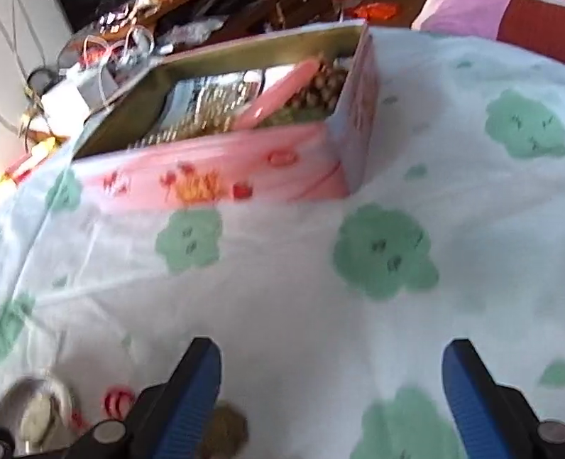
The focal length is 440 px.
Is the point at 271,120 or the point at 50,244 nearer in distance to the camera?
the point at 271,120

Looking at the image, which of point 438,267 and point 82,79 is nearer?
point 438,267

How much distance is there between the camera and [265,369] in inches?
6.93

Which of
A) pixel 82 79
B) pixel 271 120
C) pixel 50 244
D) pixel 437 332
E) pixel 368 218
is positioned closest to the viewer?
pixel 437 332

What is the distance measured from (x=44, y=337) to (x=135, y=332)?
0.074 meters

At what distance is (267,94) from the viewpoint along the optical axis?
0.314m

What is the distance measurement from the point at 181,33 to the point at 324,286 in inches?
56.24

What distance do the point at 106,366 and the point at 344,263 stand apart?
0.433 ft

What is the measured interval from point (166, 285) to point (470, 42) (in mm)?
295

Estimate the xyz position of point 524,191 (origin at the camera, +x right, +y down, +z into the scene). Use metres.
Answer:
(0.119, -0.019, 0.191)

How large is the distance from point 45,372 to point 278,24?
1.793m

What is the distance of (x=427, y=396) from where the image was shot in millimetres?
143

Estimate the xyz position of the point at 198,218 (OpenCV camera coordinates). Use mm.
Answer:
(-52, -7, 267)

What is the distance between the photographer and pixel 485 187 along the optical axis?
20.3 centimetres

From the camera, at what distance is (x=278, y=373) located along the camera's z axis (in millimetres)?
173

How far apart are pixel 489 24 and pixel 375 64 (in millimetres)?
251

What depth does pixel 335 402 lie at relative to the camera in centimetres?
15.5

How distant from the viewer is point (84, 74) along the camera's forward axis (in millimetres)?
1151

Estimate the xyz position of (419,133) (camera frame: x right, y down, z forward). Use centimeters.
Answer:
(8.4, -6.0, 25.7)

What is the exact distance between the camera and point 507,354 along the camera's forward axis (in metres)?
0.141

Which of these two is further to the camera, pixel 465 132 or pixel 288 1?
pixel 288 1

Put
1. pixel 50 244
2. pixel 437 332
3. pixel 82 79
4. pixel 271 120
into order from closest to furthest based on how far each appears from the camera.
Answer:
pixel 437 332, pixel 271 120, pixel 50 244, pixel 82 79

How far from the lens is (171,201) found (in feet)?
0.913
